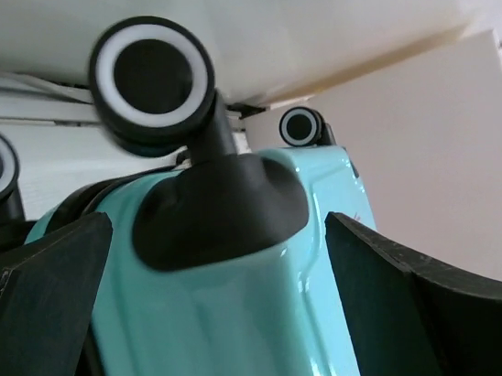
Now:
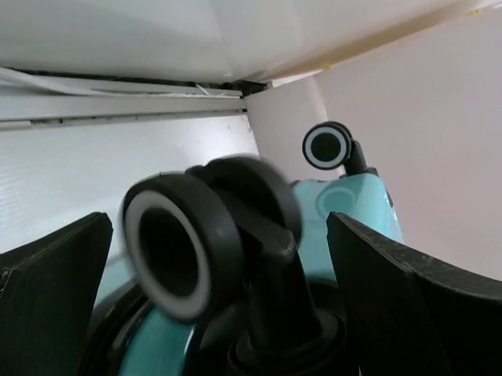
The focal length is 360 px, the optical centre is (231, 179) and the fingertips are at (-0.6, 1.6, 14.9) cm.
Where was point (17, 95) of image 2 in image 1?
[45, 100]
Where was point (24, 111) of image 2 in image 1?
[49, 113]
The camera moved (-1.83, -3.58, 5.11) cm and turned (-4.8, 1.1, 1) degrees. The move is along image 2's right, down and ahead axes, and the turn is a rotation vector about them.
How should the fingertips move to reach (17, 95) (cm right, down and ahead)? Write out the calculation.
Same point in image 1: (45, 100)
Lens distortion: small
With the camera's turn undone = (45, 100) rotated by (4.8, -1.1, -1) degrees = (30, 70)
Parallax in y = 70 - 95 = -25 px
Pixels from centre = 70 - 179 = -109 px
Depth = (focal length * move down - pixels from centre * move ahead) / parallax = (360 * (-3.58) - (-109) * 5.11) / (-25) = (-1288.8 - (-556.99)) / (-25) = -731.81 / (-25) = 29.3 cm
Right of the camera: about -17.6 cm
Down from the camera: about -7.0 cm
Offset = (right, down, depth) - fingertips = (-17.6, -7.0, 29.3) - (-0.6, 1.6, 14.9) = (-17.0, -8.6, 14.4) cm
Between the fingers? no
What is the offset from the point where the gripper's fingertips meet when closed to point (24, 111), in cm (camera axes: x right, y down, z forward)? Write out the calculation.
Same point in image 1: (49, 113)
Lens distortion: small
With the camera's turn undone = (49, 113) rotated by (4.8, -1.1, -1) degrees = (35, 84)
Parallax in y = 84 - 111 = -27 px
Pixels from centre = 84 - 179 = -95 px
Depth = (focal length * move down - pixels from centre * move ahead) / parallax = (360 * (-3.58) - (-95) * 5.11) / (-27) = (-1288.8 - (-485.45)) / (-27) = -803.35 / (-27) = 29.8 cm
Right of the camera: about -17.4 cm
Down from the camera: about -5.8 cm
Offset = (right, down, depth) - fingertips = (-17.4, -5.8, 29.8) - (-0.6, 1.6, 14.9) = (-16.8, -7.4, 14.9) cm
Between the fingers? no
